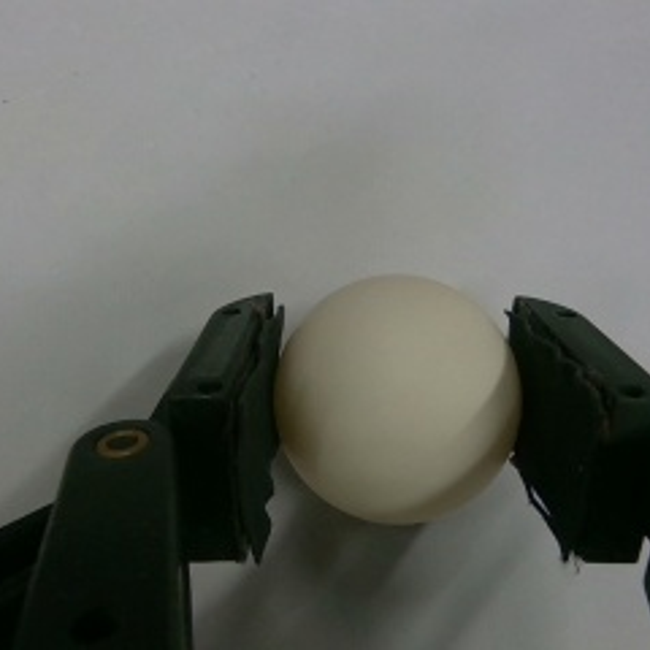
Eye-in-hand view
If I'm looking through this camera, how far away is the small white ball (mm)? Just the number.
71
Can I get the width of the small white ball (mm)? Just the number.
33
